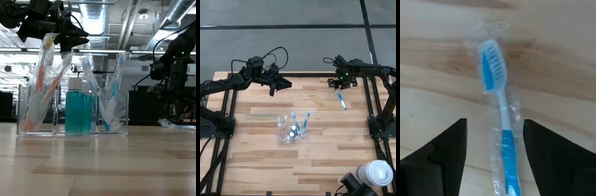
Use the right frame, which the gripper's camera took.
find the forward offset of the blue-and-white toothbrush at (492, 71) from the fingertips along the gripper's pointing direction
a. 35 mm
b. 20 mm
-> b
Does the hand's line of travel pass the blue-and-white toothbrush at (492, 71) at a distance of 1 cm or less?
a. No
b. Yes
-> a
